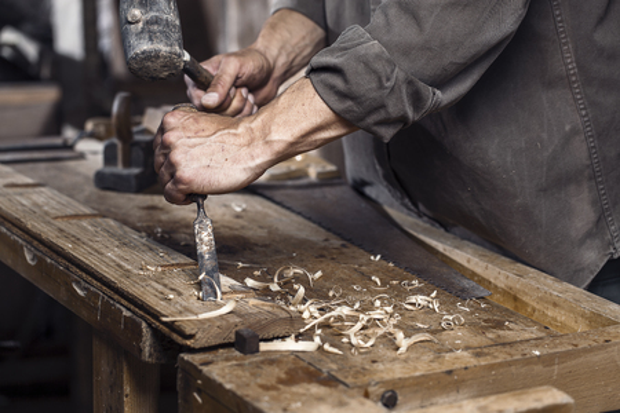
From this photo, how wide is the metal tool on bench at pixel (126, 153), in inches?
2.7 inches.
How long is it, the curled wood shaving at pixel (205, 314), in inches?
2.6 inches.
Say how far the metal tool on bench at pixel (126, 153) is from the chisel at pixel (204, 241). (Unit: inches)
20.0 inches.
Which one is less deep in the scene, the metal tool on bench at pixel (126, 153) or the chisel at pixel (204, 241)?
The chisel.
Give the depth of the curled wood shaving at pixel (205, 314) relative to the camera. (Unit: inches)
36.6 inches.
